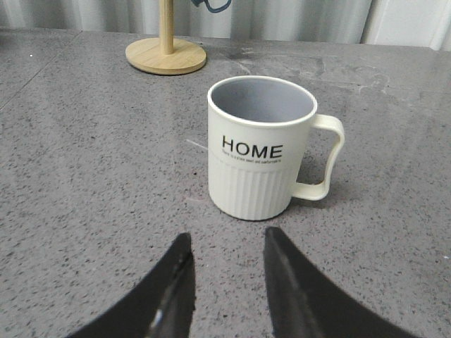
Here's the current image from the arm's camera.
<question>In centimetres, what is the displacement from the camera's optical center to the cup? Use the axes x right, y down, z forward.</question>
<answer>(3.6, -4.1, 31.8)</answer>
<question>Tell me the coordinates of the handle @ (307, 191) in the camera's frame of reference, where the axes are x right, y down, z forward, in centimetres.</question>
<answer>(7.5, 2.8, 30.9)</answer>
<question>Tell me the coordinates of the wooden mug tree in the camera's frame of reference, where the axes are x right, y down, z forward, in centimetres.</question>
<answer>(-9.3, -16.3, 54.1)</answer>
